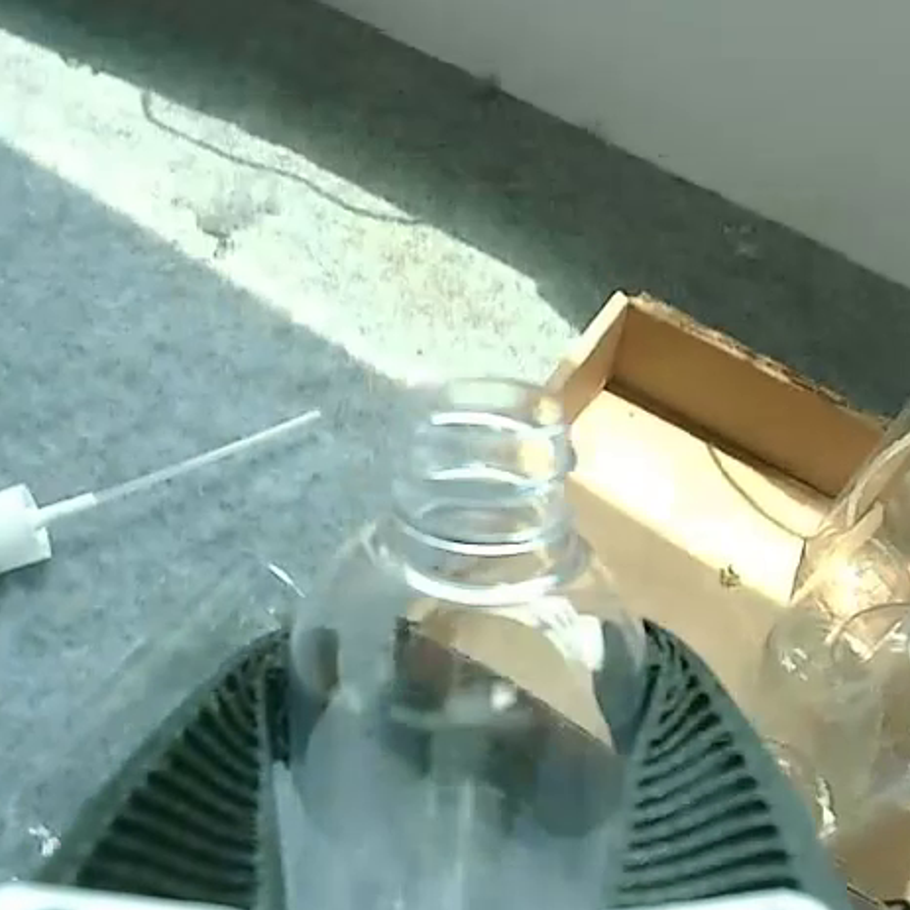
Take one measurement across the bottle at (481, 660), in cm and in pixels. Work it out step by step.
True size ≈ 4.5 cm
Edge pixels: (291, 660), (643, 660)
Size in the image = 643 - 291 = 352 px
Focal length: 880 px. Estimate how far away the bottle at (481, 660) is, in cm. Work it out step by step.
Distance from the camera = focal length · true size / size in the image = 880 · 4.5 / 352 = 11.2 cm
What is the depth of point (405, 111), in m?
0.434
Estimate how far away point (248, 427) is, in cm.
31.3
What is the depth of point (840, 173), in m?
0.401
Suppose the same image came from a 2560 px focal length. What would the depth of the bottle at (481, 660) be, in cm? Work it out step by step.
Distance from the camera = focal length · true size / size in the image = 2560 · 4.5 / 352 = 32.7 cm
